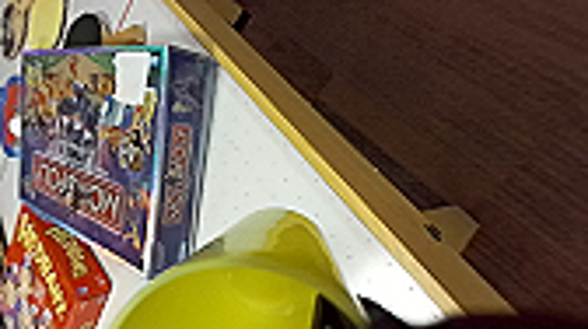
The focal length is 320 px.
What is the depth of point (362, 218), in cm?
27.1
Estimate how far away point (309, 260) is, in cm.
10.9
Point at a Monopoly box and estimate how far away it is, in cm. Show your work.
Location: (117, 110)
Edges: (119, 47), (119, 253)
Span in the image = 253 - 47 = 206 px
Physical span: about 25.5 cm
Distance = focal length * physical span / span in the image = 320 * 25.5 / 206 = 39.6 cm
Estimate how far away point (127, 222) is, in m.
0.385
